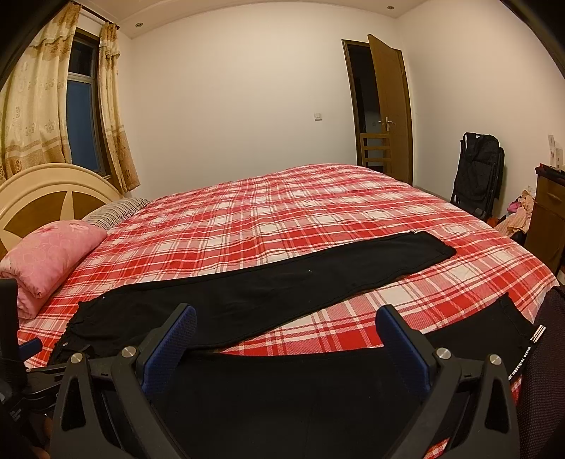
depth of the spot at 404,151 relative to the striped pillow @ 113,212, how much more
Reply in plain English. It's 1.12 m deeper.
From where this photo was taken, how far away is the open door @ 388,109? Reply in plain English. About 1.61 m.
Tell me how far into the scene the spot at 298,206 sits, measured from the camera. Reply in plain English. Roughly 0.64 m.
